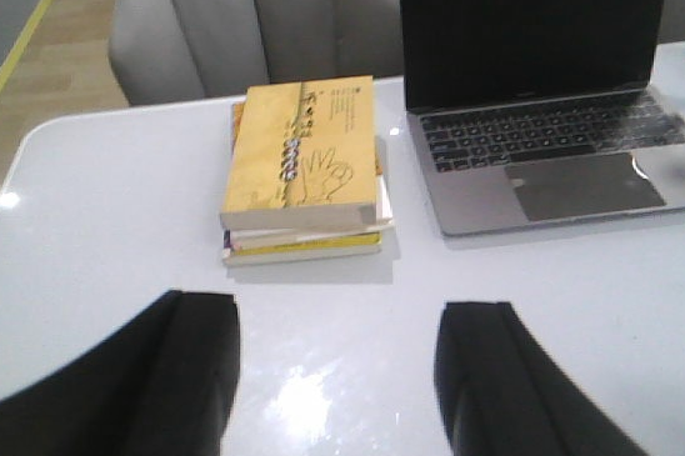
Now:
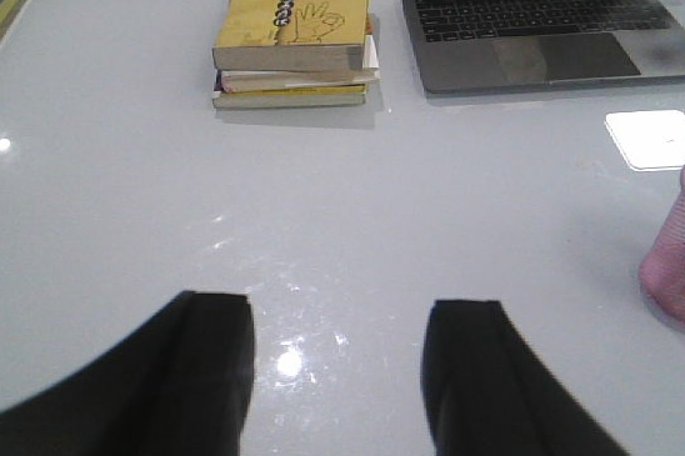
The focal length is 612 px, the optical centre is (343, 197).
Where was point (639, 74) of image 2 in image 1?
[663, 204]
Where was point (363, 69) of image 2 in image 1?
[376, 221]
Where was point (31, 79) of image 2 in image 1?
[33, 240]
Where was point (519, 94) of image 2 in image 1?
[540, 232]
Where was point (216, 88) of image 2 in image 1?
[226, 245]
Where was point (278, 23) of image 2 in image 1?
[284, 177]
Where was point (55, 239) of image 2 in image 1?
hidden
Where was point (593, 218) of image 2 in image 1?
[635, 394]
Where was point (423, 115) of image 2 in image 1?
[442, 265]
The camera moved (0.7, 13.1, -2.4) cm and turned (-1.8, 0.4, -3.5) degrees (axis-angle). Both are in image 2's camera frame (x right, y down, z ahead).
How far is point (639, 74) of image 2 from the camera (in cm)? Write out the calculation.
Match in image 1: (663, 204)
Lens distortion: small
With the camera's turn undone = (663, 204) rotated by (1.8, -0.4, 3.5) degrees = (657, 204)
Parallax in y = 204 - 74 = 130 px
Pixels from centre = 204 - 197 = 7 px
Depth = (focal length · move down - pixels from centre · move ahead) / parallax = (612 · 13.1 - 7 · (-2.4)) / 130 = (8017.2 - (-16.8)) / 130 = 8034 / 130 = 61.8 cm
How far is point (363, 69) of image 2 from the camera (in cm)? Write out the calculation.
Match in image 1: (376, 221)
Lens distortion: small
With the camera's turn undone = (376, 221) rotated by (1.8, -0.4, 3.5) degrees = (371, 204)
Parallax in y = 204 - 69 = 135 px
Pixels from centre = 204 - 197 = 7 px
Depth = (focal length · move down - pixels from centre · move ahead) / parallax = (612 · 13.1 - 7 · (-2.4)) / 135 = (8017.2 - (-16.8)) / 135 = 8034 / 135 = 59.5 cm
